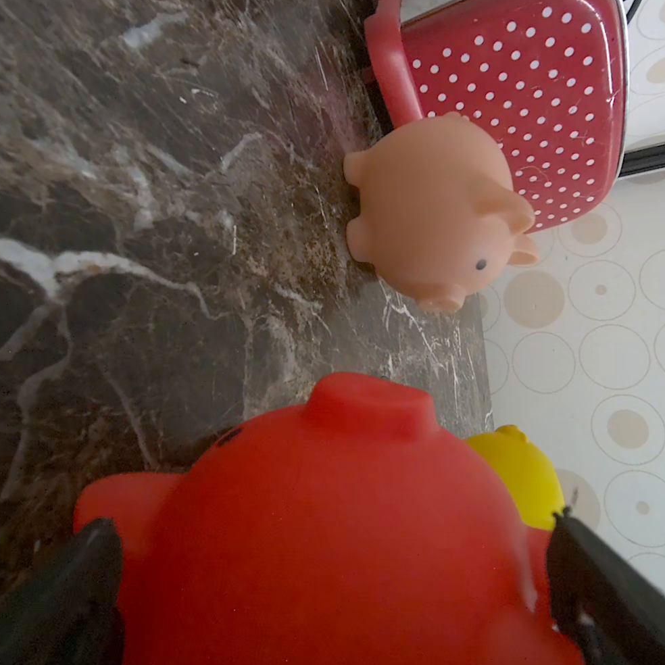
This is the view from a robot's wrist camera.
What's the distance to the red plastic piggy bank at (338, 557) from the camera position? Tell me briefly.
Its depth is about 8.3 centimeters.
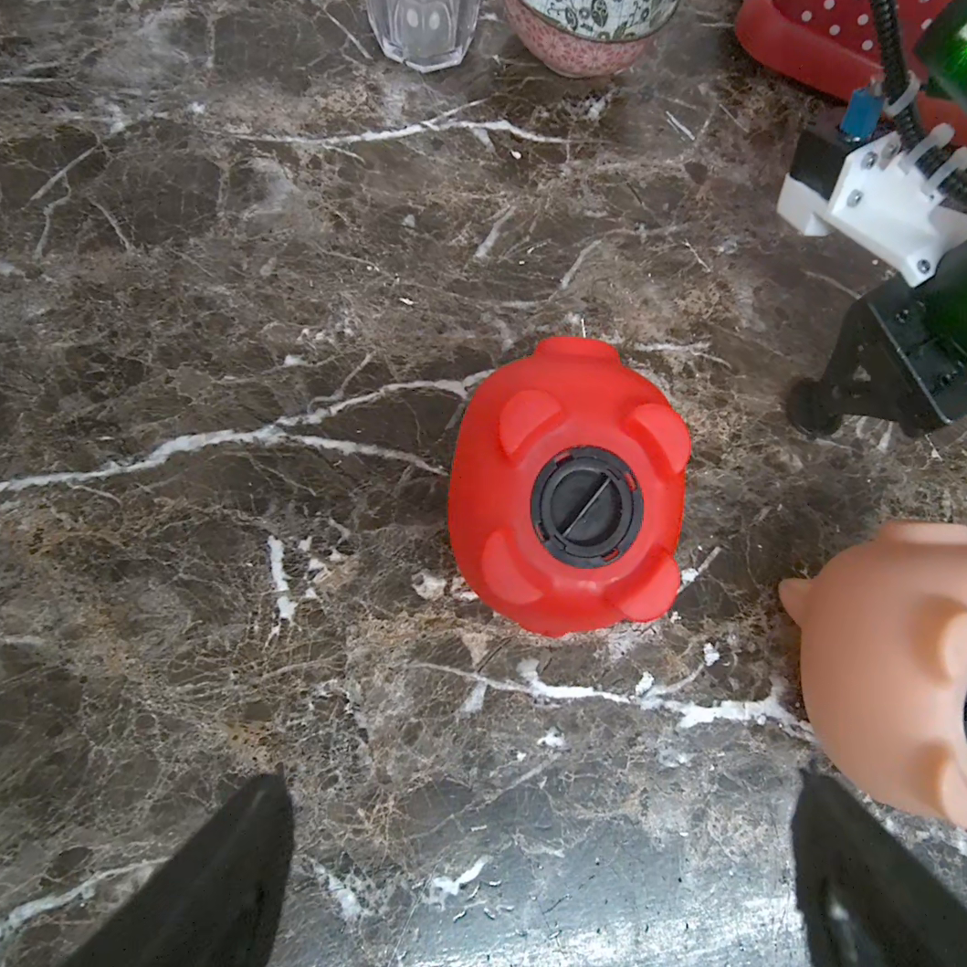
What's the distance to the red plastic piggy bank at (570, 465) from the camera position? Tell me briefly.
Its depth is about 23.4 centimeters.
